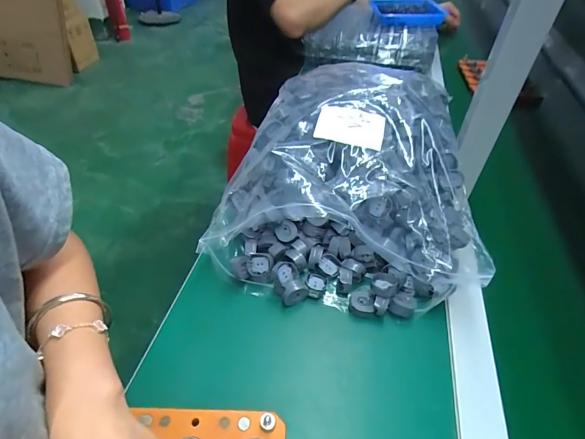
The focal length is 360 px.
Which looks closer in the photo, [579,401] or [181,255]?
[579,401]

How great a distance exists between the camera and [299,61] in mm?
961

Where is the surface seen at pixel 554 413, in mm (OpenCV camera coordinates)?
(702, 519, 966)

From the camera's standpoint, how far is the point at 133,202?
5.731 feet

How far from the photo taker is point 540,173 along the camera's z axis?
1649 mm

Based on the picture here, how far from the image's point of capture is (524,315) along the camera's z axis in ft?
3.135

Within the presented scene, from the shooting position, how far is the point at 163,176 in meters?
1.957

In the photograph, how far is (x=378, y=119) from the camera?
0.437 m

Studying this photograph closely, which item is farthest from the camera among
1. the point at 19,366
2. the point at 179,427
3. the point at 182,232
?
the point at 182,232

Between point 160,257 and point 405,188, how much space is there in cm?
118.8

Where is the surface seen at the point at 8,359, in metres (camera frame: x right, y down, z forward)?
(-0.163, 0.080, 0.204)

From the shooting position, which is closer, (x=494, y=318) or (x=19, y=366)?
(x=19, y=366)

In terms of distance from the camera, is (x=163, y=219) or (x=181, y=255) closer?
(x=181, y=255)

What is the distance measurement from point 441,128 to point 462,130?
1.54 inches

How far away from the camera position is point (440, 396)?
1.072 ft

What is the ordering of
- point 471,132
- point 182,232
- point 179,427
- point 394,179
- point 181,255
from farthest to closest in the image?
point 182,232 → point 181,255 → point 471,132 → point 394,179 → point 179,427

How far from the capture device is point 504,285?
0.947m

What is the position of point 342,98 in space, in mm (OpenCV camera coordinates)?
(63, -153, 451)

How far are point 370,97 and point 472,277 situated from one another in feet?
0.814

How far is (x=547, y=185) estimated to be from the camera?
5.367ft

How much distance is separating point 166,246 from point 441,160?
124.4cm

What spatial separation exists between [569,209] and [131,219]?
194.6 centimetres

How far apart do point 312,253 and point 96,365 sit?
0.234 meters
